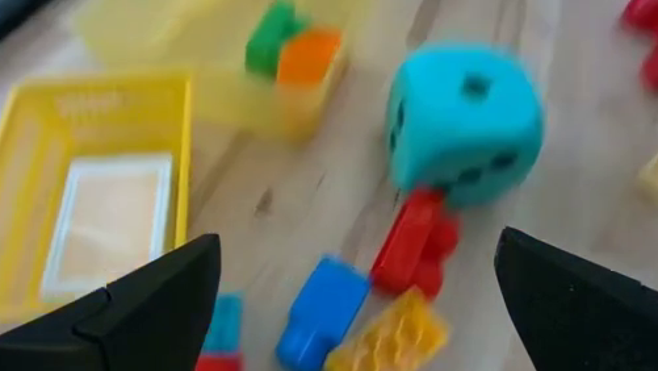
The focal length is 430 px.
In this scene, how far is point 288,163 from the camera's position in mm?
314

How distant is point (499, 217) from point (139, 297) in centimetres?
27.5

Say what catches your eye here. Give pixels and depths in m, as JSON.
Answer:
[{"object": "blue brick", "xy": [319, 316], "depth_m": 0.227}, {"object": "orange-yellow brick", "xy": [389, 345], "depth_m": 0.233}, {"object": "red brick", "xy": [418, 240], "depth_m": 0.254}]

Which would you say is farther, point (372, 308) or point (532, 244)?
point (372, 308)

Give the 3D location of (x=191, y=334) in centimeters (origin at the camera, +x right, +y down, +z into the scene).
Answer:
(-2.9, 3.1, 8.8)

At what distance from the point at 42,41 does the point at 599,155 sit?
1.561 ft

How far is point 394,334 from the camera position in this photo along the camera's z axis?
235 mm

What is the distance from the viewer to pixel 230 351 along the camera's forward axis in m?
0.23

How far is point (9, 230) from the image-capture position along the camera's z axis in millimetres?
237

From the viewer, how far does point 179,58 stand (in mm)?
360

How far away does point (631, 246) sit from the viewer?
0.30m

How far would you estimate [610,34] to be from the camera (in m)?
0.41

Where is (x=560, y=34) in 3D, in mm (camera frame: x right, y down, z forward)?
(222, -145, 409)

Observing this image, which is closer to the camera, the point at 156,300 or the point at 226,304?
the point at 156,300

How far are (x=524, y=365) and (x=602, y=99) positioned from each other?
0.804ft

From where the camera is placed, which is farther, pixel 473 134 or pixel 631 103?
pixel 631 103

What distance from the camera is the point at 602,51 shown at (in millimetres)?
400

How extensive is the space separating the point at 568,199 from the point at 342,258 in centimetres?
17.3
